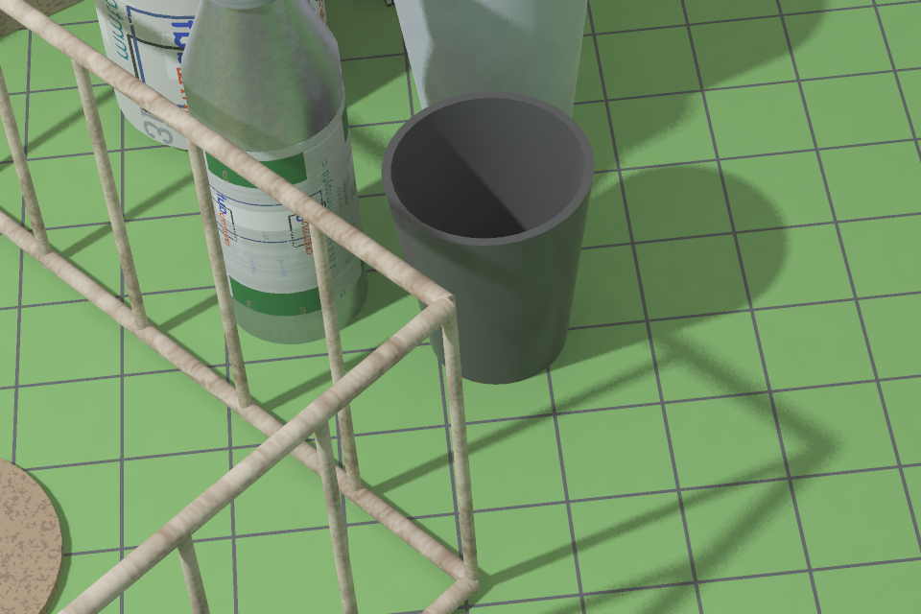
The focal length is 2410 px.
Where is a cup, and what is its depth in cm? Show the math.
Pixel: (494, 193)
Opposite edges: (465, 94), (547, 366)
Size in pixels = √((547 − 465)² + (366 − 94)²) = 284 px
Real size ≈ 9.6 cm
Distance = focal length × real size ÷ size in pixels = 2410 × 9.6 ÷ 284 = 81.5 cm
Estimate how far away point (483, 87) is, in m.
0.830
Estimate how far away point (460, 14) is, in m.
0.800
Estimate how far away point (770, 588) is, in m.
0.745
